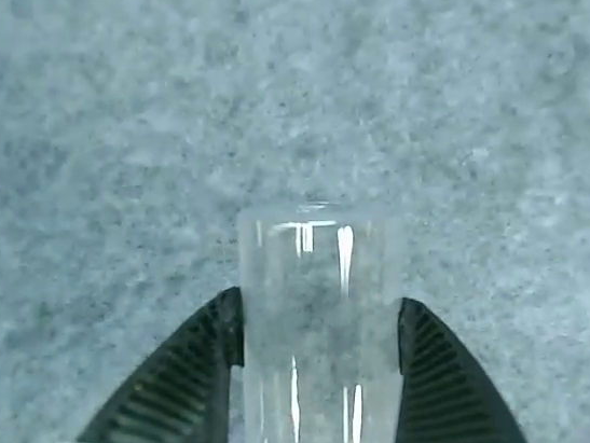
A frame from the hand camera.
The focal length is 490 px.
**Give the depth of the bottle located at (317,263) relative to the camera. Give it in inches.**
The bottle located at (317,263) sits about 5.2 in away.

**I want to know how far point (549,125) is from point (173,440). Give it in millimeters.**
The distance is about 118 mm.

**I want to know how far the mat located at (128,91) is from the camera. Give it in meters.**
It's roughly 0.140 m from the lens.

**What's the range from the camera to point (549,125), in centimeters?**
It's 12.9 cm away.

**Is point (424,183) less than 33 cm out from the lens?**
yes

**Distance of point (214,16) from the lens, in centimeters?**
The depth is 13.4 cm.

